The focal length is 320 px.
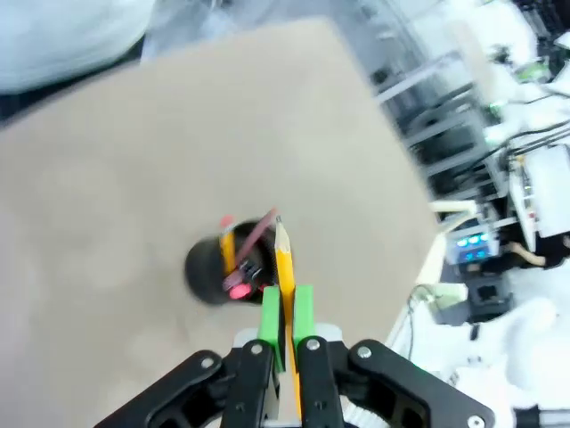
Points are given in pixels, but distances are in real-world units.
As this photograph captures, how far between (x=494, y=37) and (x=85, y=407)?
13.930ft

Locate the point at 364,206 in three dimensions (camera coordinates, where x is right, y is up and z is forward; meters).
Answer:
(0.148, 0.027, 0.596)

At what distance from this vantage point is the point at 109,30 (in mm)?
385

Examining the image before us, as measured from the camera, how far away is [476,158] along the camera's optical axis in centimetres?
200.9

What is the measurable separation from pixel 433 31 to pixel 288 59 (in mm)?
3744

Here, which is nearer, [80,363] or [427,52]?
[80,363]

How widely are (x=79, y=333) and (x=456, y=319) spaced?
9.127ft

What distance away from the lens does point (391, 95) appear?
7.436ft

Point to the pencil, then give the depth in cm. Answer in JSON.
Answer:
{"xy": [285, 259], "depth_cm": 14.3}

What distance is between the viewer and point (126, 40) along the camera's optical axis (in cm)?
44.3

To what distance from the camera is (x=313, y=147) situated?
0.54 m

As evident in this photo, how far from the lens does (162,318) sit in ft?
1.10

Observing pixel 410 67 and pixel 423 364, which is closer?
pixel 423 364

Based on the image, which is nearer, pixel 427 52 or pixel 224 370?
pixel 224 370

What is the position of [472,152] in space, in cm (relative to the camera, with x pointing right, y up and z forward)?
(133.4, 48.4, 201.7)

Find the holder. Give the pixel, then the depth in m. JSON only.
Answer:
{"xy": [219, 269], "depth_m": 0.299}

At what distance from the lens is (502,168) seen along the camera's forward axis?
6.635 feet

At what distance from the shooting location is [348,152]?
23.58 inches

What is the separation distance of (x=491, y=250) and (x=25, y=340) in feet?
10.07
